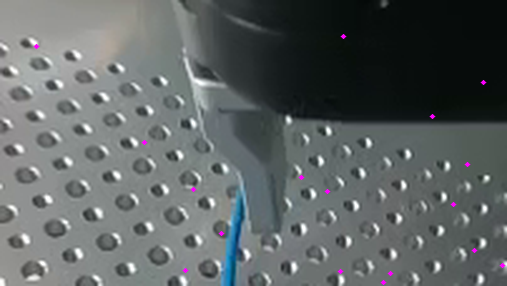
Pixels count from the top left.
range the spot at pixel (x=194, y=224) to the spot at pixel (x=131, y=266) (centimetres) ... 3.1
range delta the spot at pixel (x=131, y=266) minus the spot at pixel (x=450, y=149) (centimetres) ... -6.3
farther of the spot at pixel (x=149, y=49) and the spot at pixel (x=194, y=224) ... spot at pixel (x=149, y=49)
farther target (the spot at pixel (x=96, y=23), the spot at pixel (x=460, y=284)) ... spot at pixel (x=96, y=23)
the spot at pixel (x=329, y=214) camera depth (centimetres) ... 33.0
